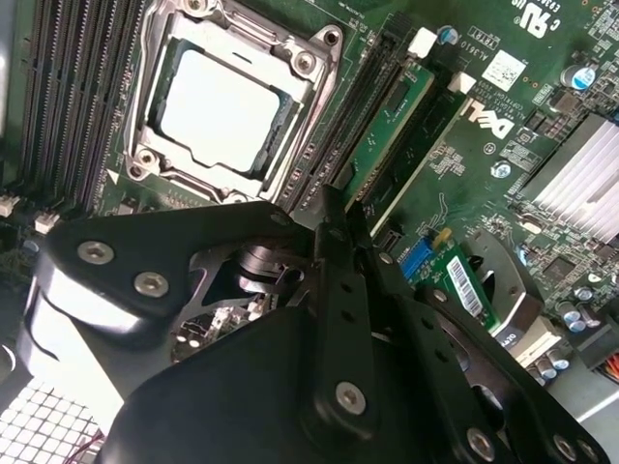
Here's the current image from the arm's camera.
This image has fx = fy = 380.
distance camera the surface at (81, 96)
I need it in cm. 16.7
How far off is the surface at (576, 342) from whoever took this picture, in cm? 20.5
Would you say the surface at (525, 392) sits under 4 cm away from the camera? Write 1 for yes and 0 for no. 0
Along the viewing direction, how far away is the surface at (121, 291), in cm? 7.0
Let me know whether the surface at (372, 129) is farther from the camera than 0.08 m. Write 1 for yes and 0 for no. 1
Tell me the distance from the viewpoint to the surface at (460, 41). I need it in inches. 5.8
